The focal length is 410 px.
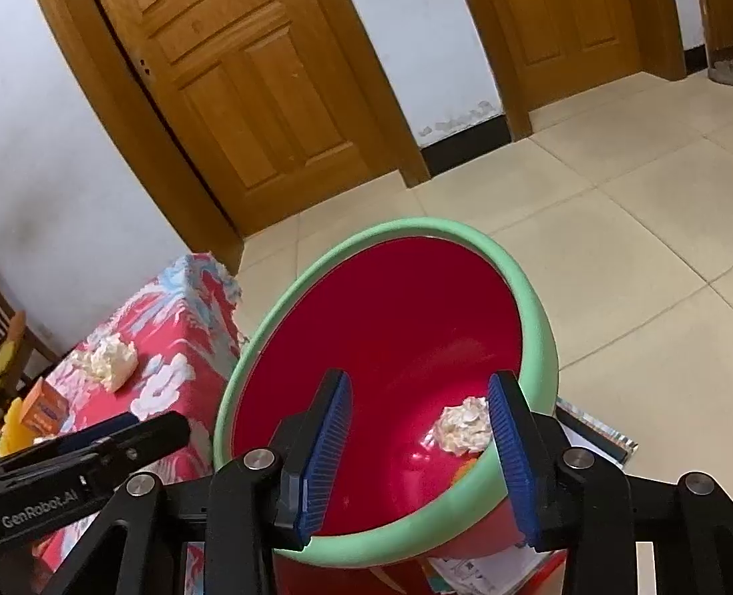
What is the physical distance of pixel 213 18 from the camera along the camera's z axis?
1236 millimetres

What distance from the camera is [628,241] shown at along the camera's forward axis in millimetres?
864

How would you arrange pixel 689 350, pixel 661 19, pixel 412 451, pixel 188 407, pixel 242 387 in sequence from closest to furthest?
pixel 188 407 < pixel 242 387 < pixel 412 451 < pixel 689 350 < pixel 661 19

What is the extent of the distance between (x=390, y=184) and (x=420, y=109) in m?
0.35

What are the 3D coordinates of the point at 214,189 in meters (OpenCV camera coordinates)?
(-0.686, -0.464, 1.708)

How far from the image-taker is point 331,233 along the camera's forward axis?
5.056 feet

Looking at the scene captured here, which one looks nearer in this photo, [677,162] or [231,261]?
[677,162]

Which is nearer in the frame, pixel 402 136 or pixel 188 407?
pixel 188 407

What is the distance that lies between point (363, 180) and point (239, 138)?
56.4 centimetres

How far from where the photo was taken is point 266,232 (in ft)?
5.95

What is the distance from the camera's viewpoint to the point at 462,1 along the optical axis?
1.09 m

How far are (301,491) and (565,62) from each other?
1901mm

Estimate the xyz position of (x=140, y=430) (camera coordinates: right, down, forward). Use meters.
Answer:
(-0.103, 0.060, 0.159)

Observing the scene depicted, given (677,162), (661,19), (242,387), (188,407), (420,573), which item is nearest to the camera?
(188,407)

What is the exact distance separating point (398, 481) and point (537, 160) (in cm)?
122.2

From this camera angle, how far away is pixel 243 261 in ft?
5.68

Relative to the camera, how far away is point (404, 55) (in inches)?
47.39

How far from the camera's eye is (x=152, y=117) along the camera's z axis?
1.41m

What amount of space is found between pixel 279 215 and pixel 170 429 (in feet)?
5.61

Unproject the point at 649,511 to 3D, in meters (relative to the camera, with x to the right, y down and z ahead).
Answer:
(0.054, 0.044, 0.060)

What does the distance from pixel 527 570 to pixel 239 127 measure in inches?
66.88

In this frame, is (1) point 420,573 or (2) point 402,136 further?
(2) point 402,136

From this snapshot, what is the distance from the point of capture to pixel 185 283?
42.2cm
